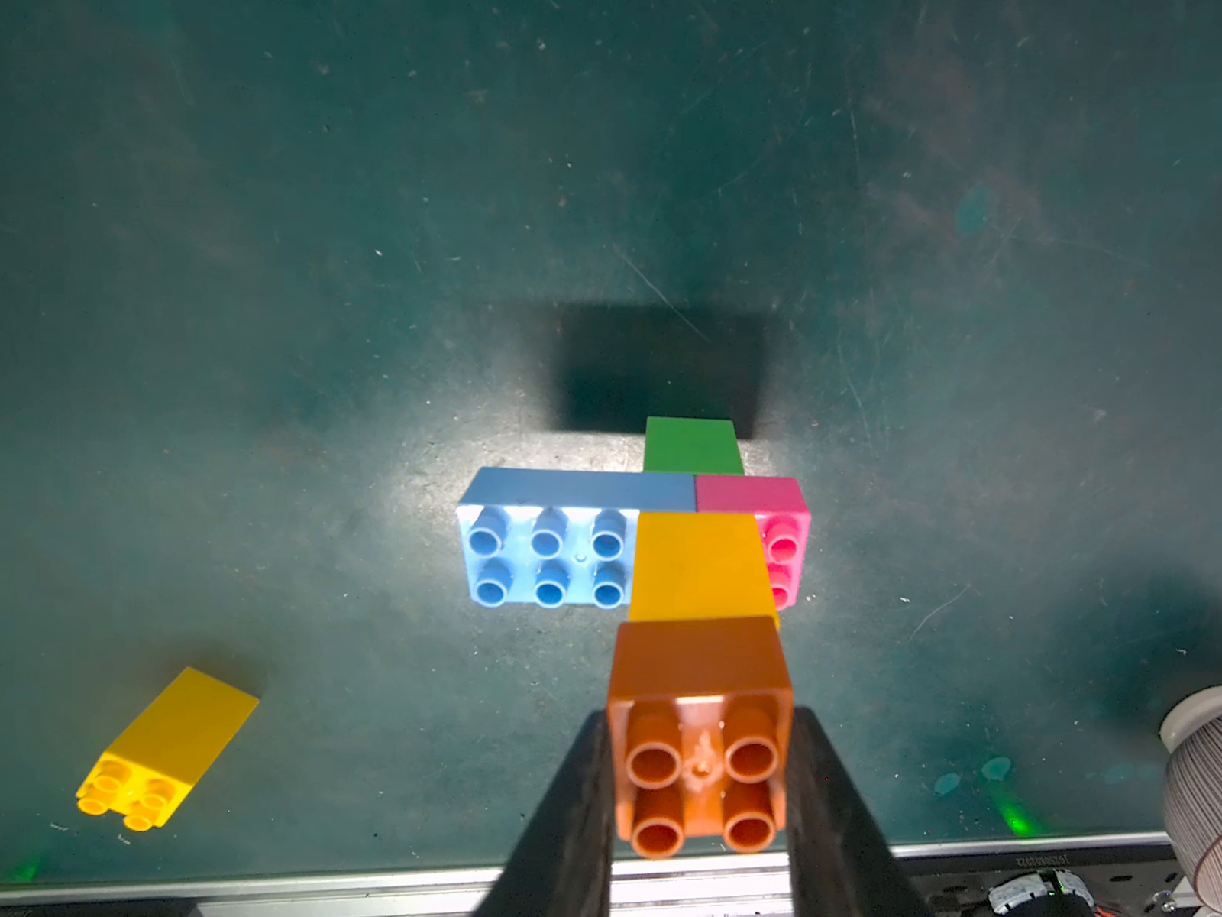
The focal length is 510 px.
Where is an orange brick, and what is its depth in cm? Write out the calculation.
Location: (698, 679)
Opposite edges: (612, 741), (790, 733)
Size in the image = √((790 - 612)² + (741 - 733)²) = 178 px
Real size ≈ 3.0 cm
Distance from the camera = focal length × real size / size in the image = 510 × 3.0 / 178 = 8.6 cm
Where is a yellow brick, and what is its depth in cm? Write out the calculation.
Location: (163, 753)
Opposite edges: (131, 724), (199, 779)
Size in the image = √((199 - 131)² + (779 - 724)²) = 87 px
Real size ≈ 3.4 cm
Distance from the camera = focal length × real size / size in the image = 510 × 3.4 / 87 = 19.9 cm
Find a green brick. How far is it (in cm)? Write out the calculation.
Location: (687, 447)
Opposite edges: (645, 444), (738, 448)
Size in the image = √((738 - 645)² + (448 - 444)²) = 93 px
Real size ≈ 3.0 cm
Distance from the camera = focal length × real size / size in the image = 510 × 3.0 / 93 = 16.5 cm
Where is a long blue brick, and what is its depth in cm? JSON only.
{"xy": [550, 526], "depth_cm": 13.5}
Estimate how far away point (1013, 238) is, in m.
0.174
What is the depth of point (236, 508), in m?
0.203
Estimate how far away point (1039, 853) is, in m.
0.323
